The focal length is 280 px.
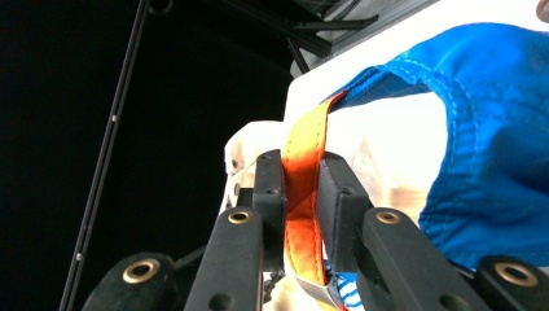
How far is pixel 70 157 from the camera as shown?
3.394ft

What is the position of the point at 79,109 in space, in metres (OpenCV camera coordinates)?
(-0.737, -0.173, 1.060)

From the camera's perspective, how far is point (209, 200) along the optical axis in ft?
4.235

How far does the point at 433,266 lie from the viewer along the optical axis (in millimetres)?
56

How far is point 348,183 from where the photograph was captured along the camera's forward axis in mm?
86

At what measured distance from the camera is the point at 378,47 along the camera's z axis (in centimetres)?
51.5

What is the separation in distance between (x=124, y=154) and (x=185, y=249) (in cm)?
47.4

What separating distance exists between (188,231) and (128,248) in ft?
0.778

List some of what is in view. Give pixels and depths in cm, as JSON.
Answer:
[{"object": "orange strap", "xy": [301, 195], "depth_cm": 11.5}]

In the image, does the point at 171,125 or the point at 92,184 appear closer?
the point at 92,184

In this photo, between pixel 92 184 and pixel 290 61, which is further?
pixel 290 61

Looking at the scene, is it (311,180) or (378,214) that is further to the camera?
(311,180)

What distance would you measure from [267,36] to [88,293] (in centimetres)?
143.2

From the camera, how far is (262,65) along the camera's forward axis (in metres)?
1.513

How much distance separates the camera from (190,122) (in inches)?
50.38

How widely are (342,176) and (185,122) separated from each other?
126.0 centimetres

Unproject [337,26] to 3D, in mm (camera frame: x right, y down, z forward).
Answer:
(333, -678, 1478)

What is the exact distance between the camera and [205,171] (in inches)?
50.87
